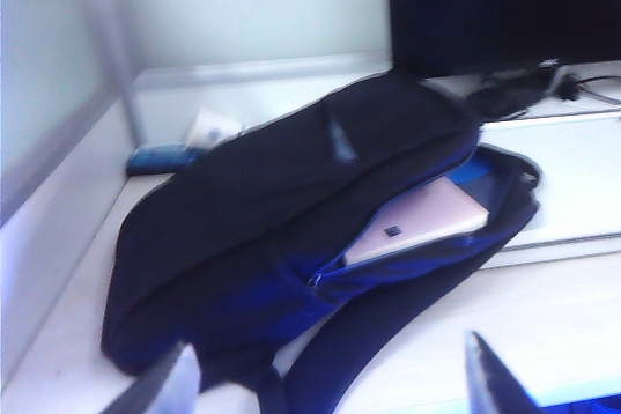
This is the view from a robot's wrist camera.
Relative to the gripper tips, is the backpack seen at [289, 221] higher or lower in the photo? In the photo, the backpack seen at [289, 221] appears higher than the gripper tips.
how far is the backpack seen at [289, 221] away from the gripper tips My estimate: 40.7 centimeters.
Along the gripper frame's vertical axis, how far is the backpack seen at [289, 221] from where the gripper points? Move 22.6 centimeters down.
